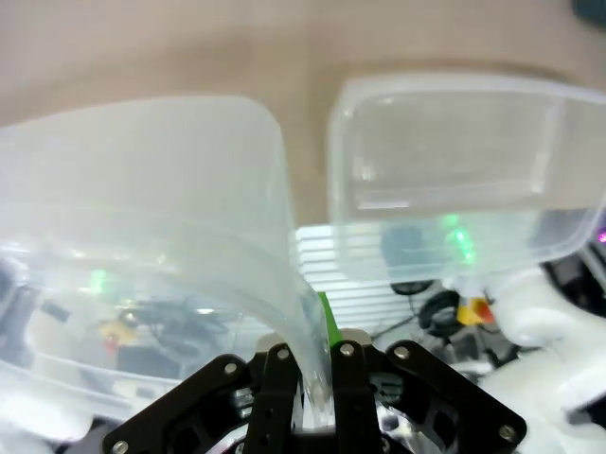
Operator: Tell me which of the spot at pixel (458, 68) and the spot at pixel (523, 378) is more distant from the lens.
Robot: the spot at pixel (523, 378)
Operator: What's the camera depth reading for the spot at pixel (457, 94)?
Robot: 32.0 centimeters
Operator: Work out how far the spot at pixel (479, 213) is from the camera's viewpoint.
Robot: 42.8 centimeters
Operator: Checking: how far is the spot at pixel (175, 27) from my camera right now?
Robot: 26.9 centimeters
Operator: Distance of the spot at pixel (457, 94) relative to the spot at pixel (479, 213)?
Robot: 17.9 centimeters
